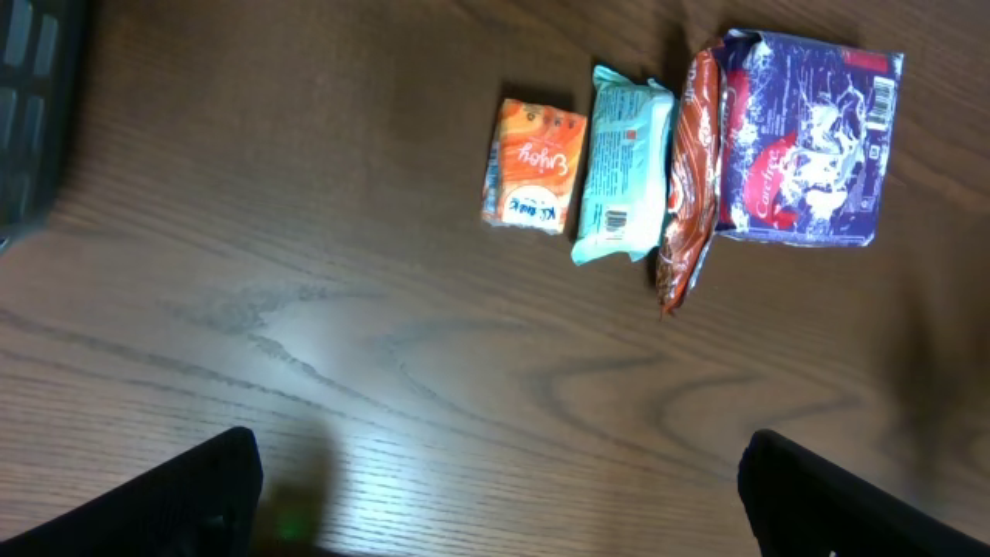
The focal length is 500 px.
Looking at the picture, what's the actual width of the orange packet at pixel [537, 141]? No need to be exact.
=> 5 cm
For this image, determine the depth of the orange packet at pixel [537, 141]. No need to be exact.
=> 30 cm
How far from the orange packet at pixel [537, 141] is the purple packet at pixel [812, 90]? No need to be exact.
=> 18 cm
